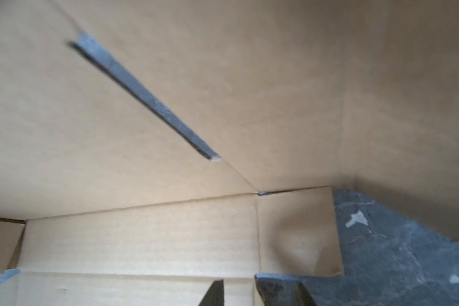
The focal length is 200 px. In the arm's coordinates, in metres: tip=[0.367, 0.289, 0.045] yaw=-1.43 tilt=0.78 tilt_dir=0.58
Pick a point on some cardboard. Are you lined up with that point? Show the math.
Cardboard: at (137, 238)
Spot straight below the gripper: (273, 276)
Gap right in the picture ~ -0.101 m
Gap up in the picture ~ 0.020 m
Picture right, in the arm's axes = (cos(yaw), sin(yaw)) = (cos(-1.43), sin(-1.43)) = (0.140, -0.990)
Picture up, in the arm's axes = (-sin(yaw), cos(yaw)) = (0.990, 0.140)
Move = gap right * picture right + gap up * picture up = -0.101 * (0.140, -0.990) + 0.020 * (0.990, 0.140) = (0.006, 0.103) m
New position = tip + move = (0.367, 0.289) + (0.006, 0.103) = (0.373, 0.392) m
Distance to move = sqrt(0.006**2 + 0.103**2) = 0.103 m
Lined up (within 0.02 m)? 0.103 >= 0.02, so no
